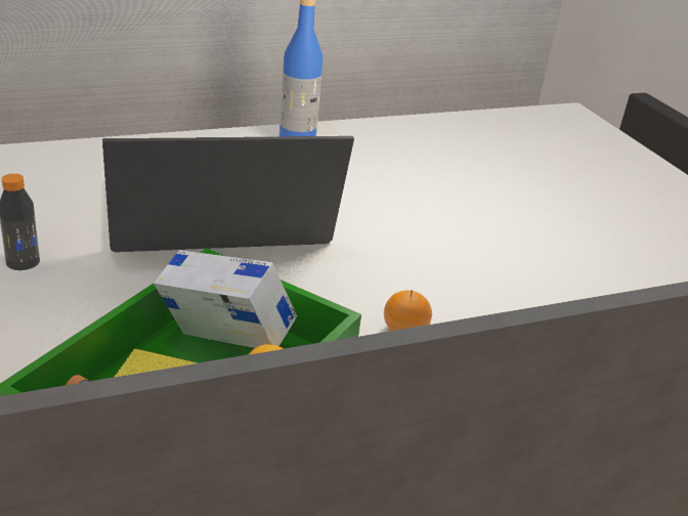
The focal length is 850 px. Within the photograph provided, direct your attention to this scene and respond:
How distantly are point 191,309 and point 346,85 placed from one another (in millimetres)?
1038

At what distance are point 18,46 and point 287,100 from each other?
1.811ft

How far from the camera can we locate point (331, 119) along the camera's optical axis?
2.040 m

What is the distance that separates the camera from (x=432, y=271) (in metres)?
1.369

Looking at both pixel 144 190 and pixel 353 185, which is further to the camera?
pixel 353 185

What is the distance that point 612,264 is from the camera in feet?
4.736

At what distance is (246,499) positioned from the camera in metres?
0.728

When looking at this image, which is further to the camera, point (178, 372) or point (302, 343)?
point (302, 343)

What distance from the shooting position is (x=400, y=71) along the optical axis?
6.698 feet

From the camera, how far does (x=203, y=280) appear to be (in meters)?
1.078

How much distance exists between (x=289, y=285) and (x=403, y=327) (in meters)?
0.170

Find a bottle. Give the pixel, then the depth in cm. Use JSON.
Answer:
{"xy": [17, 224], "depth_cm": 121.9}

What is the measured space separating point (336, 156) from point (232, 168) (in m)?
0.155

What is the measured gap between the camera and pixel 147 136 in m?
1.691

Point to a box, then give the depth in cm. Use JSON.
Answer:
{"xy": [226, 299], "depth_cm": 105.1}

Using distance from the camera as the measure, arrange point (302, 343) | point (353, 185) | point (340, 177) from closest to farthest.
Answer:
point (302, 343) → point (340, 177) → point (353, 185)

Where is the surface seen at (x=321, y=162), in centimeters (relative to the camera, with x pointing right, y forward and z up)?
(-3.3, 126.6, 14.3)

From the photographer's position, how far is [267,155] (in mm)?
1234

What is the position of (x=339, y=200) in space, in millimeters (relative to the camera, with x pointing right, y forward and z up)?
(-7, 1336, 91)
